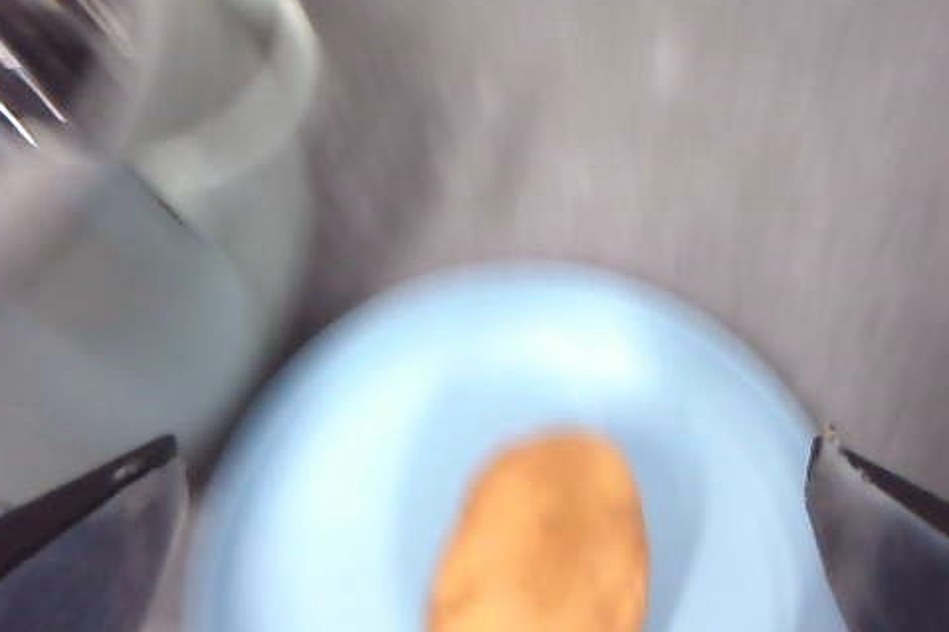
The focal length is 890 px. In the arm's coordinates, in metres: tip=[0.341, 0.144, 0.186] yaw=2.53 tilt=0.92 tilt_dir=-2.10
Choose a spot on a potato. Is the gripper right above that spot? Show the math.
Potato: pixel (537, 587)
Going straight down, the gripper lands at: (538, 616)
Error right in the picture ≈ 0.000 m
Error up in the picture ≈ 0.007 m
Picture right, in the arm's axes = (cos(yaw), sin(yaw)) = (cos(2.53), sin(2.53)) = (-0.819, 0.574)
Picture up, in the arm's axes = (-sin(yaw), cos(yaw)) = (-0.574, -0.819)
Move = error right * picture right + error up * picture up = 0.000 * (-0.819, 0.574) + 0.007 * (-0.574, -0.819) = (-0.004, -0.006) m
Target = tip + move = (0.341, 0.144) + (-0.004, -0.006) = (0.337, 0.138) m
Length of the move = sqrt((-0.004)^2 + (-0.006)^2) = 0.007 m
Lined up (within 0.02 m)? 0.007 < 0.02, so yes
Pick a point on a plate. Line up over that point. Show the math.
Plate: pixel (345, 470)
Going straight down, the gripper lands at: (538, 616)
Error right in the picture ≈ -0.069 m
Error up in the picture ≈ 0.058 m
Picture right, in the arm's axes = (cos(yaw), sin(yaw)) = (cos(2.53), sin(2.53)) = (-0.819, 0.574)
Picture up, in the arm's axes = (-sin(yaw), cos(yaw)) = (-0.574, -0.819)
Move = error right * picture right + error up * picture up = -0.069 * (-0.819, 0.574) + 0.058 * (-0.574, -0.819) = (0.023, -0.087) m
Target = tip + move = (0.341, 0.144) + (0.023, -0.087) = (0.364, 0.057) m
Length of the move = sqrt(0.023^2 + (-0.087)^2) = 0.090 m
Lined up to begin with (within 0.02 m)? 0.090 >= 0.02, so no
